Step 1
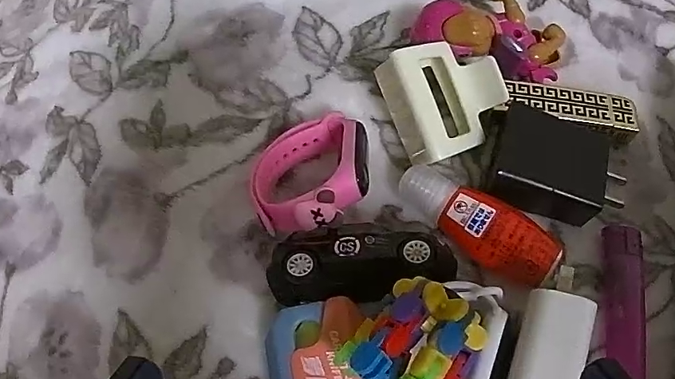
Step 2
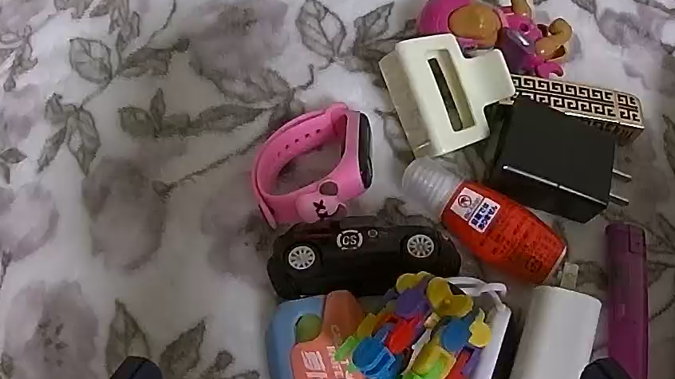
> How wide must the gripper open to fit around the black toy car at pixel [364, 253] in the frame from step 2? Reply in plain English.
Edge to edge, the black toy car at pixel [364, 253] in the frame from step 2 spans 1.2 inches.
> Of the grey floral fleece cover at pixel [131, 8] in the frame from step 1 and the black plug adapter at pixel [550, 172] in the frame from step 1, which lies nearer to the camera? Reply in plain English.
Of the grey floral fleece cover at pixel [131, 8] in the frame from step 1 and the black plug adapter at pixel [550, 172] in the frame from step 1, the one in front from the camera's view is the black plug adapter.
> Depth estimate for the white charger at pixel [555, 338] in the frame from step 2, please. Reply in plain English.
Looking through the camera, the white charger at pixel [555, 338] in the frame from step 2 is about 6.3 inches away.
